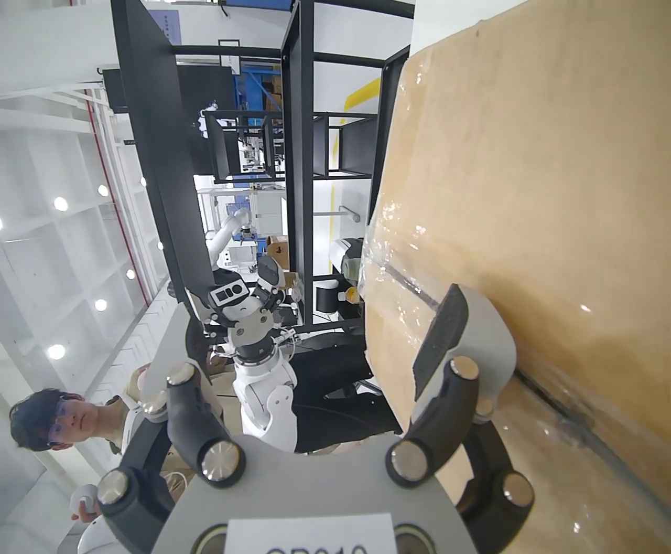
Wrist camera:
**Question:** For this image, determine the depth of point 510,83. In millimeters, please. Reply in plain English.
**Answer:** The camera is separated from point 510,83 by 81mm.

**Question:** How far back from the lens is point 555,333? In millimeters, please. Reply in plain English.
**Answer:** Point 555,333 lies at roughly 79mm from the camera.

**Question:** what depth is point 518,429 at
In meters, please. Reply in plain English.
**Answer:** In camera coordinates, point 518,429 has a depth of 0.094m.

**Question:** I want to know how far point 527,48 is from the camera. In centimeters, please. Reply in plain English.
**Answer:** The distance from the camera to point 527,48 is 7.3cm.

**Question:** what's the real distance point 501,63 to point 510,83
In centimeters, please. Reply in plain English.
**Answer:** The distance of point 501,63 from point 510,83 is about 0.9cm.

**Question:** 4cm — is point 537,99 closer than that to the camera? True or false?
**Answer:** false

